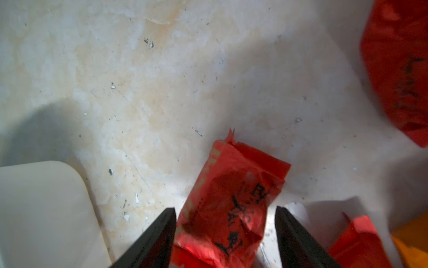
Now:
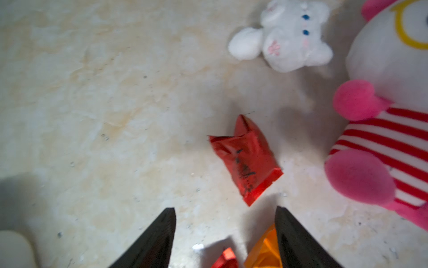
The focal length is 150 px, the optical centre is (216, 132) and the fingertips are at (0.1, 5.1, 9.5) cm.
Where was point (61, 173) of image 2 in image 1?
[102, 98]
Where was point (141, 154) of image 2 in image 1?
[202, 66]
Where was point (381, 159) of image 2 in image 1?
out of view
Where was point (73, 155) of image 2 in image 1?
[113, 73]
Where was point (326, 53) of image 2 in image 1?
out of view
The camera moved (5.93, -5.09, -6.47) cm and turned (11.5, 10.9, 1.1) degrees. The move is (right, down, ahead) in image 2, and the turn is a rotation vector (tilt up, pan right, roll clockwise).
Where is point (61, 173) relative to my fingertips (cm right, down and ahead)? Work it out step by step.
In image 1: (102, 98)
Lens distortion: small, but non-square pixels can throw off triangulation
Depth by eye ≈ 19.3 cm
Right of the camera ≈ -20.0 cm
Down from the camera ≈ 5.0 cm
From the fingertips = (right, down, depth) − fingertips = (-20.0, 5.0, 19.3) − (0.1, 5.1, 9.5) = (-20.1, -0.1, 9.8) cm
Between the fingers? no
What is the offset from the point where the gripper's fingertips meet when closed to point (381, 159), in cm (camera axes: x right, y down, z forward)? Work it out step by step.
In image 1: out of view, so can't triangulate
Depth by eye ≈ 12.0 cm
Right of the camera ≈ 13.3 cm
Down from the camera ≈ 2.0 cm
From the fingertips = (right, down, depth) − fingertips = (13.3, 2.0, 12.0) − (0.1, 5.1, 9.5) = (13.2, -3.1, 2.5) cm
Between the fingers? no
